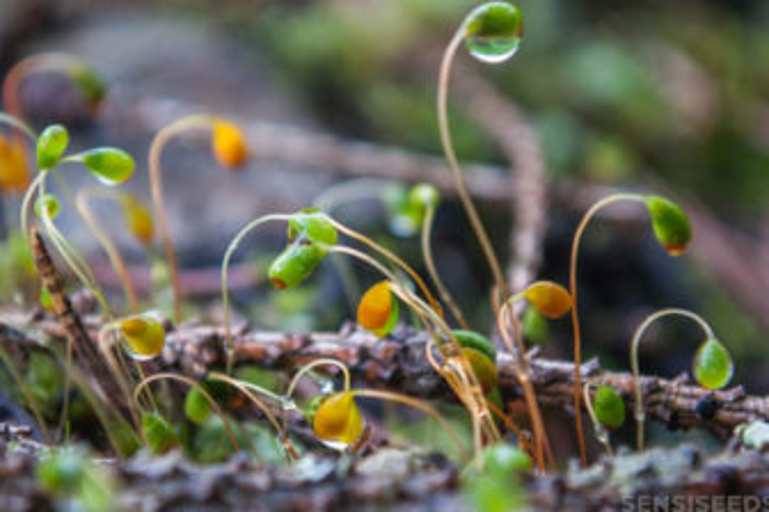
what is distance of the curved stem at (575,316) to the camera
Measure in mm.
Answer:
45
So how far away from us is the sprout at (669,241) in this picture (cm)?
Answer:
4.6
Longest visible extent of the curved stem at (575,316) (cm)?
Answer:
1.3
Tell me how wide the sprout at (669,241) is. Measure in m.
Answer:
0.005
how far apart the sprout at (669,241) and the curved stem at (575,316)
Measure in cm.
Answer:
0.6
